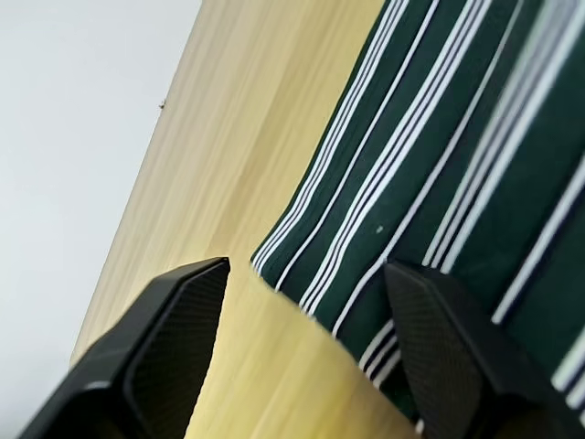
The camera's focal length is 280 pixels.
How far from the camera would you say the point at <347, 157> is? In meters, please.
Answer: The point at <347, 157> sits about 0.131 meters away.
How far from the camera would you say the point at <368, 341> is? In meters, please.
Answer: The point at <368, 341> sits about 0.098 meters away.
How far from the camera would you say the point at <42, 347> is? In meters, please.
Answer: The point at <42, 347> sits about 0.625 meters away.
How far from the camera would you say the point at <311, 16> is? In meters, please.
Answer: The point at <311, 16> sits about 0.188 meters away.
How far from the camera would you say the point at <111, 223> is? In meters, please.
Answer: The point at <111, 223> sits about 0.590 meters away.
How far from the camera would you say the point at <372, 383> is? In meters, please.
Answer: The point at <372, 383> sits about 0.093 meters away.
